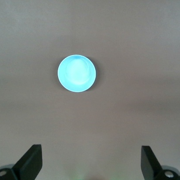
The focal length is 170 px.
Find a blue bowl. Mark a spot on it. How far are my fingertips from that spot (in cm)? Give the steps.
Where the fingertips would meet: at (92, 149), depth ~ 16.4 cm
Blue bowl: at (77, 74), depth ~ 57.8 cm
Ahead = object depth - fingertip depth = 57.8 - 16.4 = 41.4 cm
Right of the fingertips ~ -8.2 cm
Down from the fingertips ~ -10.8 cm
Total distance = sqrt(ahead**2 + right**2 + down**2) = sqrt(41.4**2 + (-8.2)**2 + (-10.8)**2) = 43.6 cm
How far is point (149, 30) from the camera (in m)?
0.549
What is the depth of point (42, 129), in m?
0.630
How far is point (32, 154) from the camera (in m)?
0.131
